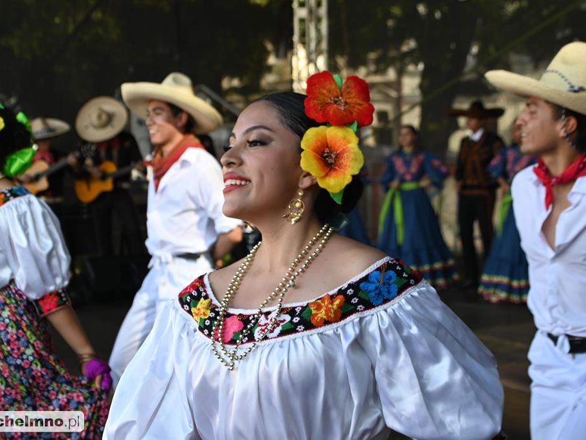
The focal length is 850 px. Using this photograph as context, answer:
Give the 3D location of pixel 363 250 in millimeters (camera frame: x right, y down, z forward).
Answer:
(177, 76, 2146)

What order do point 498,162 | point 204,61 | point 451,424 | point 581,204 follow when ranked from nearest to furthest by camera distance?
point 451,424, point 581,204, point 498,162, point 204,61

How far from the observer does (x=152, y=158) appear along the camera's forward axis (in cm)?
488

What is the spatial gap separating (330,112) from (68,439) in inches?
75.3

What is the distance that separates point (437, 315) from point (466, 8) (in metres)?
10.5

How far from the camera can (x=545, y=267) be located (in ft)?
11.0

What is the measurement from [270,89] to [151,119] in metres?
7.47

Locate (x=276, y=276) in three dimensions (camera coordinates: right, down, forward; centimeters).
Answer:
(-4, 15, 222)

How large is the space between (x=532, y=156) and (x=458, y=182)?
4.18 ft

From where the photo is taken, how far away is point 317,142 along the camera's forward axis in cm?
212

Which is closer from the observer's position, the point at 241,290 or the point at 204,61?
the point at 241,290

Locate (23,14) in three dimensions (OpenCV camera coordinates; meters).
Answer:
(-3.17, -2.42, 9.99)

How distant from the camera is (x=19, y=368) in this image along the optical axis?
11.0 ft

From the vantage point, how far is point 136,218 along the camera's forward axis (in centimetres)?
969

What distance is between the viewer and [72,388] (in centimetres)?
344

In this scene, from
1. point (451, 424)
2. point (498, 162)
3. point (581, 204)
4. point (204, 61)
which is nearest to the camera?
point (451, 424)

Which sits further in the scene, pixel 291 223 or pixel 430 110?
pixel 430 110

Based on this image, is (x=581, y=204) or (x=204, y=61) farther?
(x=204, y=61)

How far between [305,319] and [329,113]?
514 millimetres

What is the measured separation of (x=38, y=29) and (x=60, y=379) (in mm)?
7595

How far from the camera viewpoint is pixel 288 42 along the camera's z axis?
12383 millimetres

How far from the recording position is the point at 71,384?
345cm

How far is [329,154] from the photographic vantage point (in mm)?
2130
